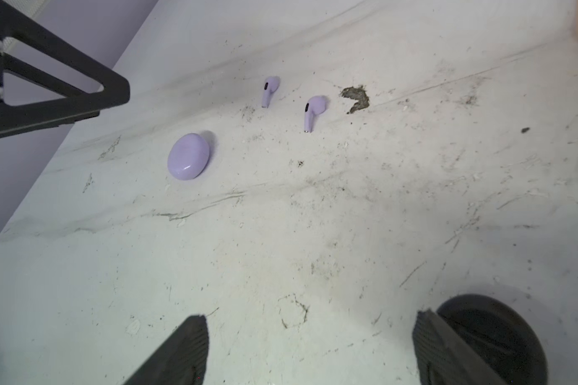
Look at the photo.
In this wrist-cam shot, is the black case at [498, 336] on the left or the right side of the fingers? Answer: Right
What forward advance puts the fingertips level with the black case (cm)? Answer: Approx. 2.1 cm
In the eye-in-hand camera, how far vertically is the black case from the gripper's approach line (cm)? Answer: Down: 3.8 cm
